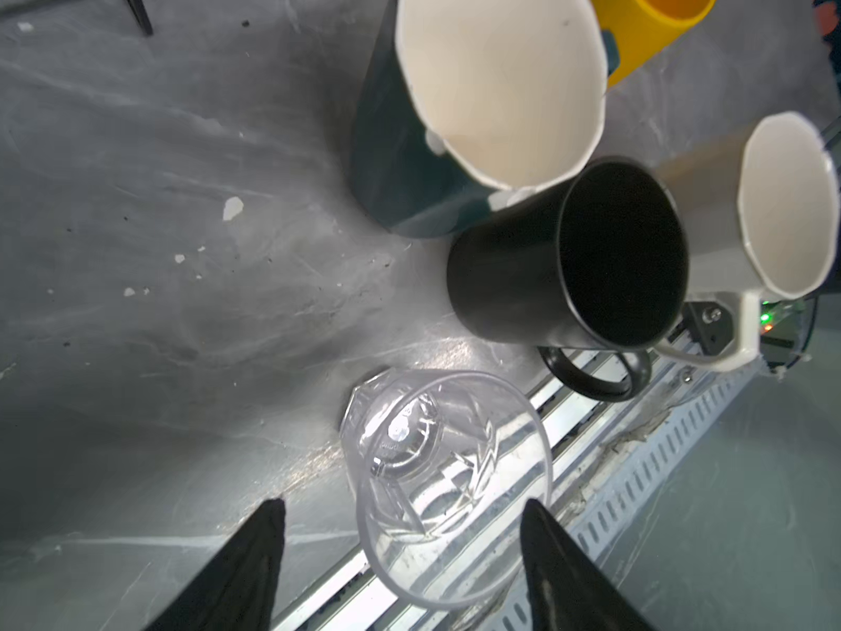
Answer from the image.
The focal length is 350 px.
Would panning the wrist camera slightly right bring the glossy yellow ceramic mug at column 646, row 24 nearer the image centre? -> Yes
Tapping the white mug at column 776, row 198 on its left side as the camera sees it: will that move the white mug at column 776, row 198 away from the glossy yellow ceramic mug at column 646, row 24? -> Yes
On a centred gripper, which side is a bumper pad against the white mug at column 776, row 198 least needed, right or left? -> Left
